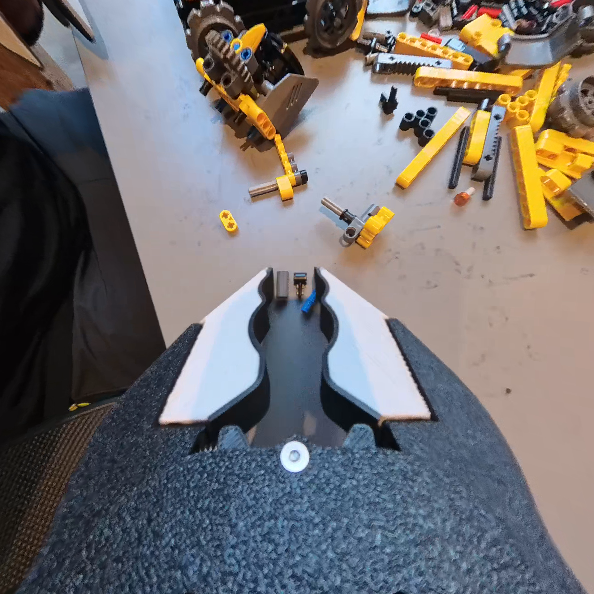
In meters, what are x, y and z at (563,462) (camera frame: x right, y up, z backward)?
(0.138, -0.086, -0.129)

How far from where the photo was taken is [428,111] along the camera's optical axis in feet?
0.553

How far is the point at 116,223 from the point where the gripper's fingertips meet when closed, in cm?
24.1

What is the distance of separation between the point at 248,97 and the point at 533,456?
25.0 cm

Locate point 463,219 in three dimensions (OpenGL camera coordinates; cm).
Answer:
(10.6, 4.9, -15.9)

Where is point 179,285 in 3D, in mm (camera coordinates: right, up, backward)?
(-73, 7, -155)

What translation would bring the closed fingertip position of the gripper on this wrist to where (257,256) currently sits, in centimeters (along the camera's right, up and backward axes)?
(-2.5, 1.2, -0.5)

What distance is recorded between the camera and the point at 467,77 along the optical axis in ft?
0.559

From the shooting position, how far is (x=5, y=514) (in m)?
0.160

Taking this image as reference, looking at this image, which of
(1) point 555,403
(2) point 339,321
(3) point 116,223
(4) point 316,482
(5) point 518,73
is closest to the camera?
(4) point 316,482

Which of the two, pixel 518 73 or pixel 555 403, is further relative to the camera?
pixel 518 73

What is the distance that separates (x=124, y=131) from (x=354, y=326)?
21.4 cm

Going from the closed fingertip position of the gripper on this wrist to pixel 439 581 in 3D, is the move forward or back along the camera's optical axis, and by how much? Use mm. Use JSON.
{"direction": "back", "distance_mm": 115}

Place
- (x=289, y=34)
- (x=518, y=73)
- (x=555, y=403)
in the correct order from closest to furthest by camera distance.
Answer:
1. (x=555, y=403)
2. (x=518, y=73)
3. (x=289, y=34)

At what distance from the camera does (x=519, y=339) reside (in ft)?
0.468

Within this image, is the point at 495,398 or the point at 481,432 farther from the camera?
the point at 495,398

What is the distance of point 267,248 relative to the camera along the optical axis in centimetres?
15.9

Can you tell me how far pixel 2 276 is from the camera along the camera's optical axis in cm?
19.8

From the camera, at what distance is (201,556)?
0.039 m

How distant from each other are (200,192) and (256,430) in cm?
15.3

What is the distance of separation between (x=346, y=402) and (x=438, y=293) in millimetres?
113

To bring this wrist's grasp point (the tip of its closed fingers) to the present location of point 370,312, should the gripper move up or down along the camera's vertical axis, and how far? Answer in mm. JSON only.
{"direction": "down", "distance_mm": 20}

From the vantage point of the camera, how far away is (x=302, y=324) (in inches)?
5.84

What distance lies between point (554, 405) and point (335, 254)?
0.145 meters

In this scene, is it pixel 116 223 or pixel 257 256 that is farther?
pixel 116 223

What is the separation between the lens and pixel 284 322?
0.489ft
